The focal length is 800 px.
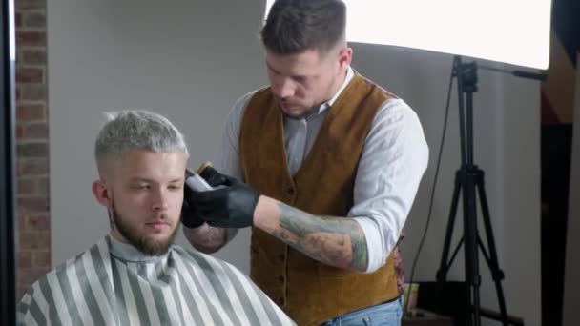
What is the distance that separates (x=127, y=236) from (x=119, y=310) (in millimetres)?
147

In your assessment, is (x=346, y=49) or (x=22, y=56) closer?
(x=346, y=49)

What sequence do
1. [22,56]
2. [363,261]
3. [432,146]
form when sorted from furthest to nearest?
[432,146], [22,56], [363,261]

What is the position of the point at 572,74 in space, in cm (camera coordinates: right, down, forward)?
(113, -35, 321)

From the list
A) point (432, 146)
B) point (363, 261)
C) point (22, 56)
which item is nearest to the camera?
point (363, 261)

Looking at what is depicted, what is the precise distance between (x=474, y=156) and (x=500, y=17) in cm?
112

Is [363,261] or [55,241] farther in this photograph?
[55,241]

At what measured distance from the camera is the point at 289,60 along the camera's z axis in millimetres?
1678

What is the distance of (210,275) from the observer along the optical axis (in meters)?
1.81

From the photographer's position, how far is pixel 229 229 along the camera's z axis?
189 centimetres

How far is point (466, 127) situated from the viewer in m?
3.31

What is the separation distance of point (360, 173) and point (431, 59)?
7.59 feet

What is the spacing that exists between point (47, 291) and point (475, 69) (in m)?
2.25

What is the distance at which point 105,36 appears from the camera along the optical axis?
3.42 meters

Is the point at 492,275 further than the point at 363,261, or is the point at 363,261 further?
the point at 492,275

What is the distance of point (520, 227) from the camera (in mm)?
3746

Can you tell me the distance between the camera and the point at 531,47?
9.70 feet

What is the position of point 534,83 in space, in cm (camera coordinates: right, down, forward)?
(109, -36, 359)

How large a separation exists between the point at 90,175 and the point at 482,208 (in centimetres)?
169

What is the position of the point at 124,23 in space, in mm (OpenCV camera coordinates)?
(-709, -599, 3439)

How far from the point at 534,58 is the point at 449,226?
90cm

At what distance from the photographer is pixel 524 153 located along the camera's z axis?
12.1 feet

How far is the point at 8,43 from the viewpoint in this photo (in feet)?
2.36
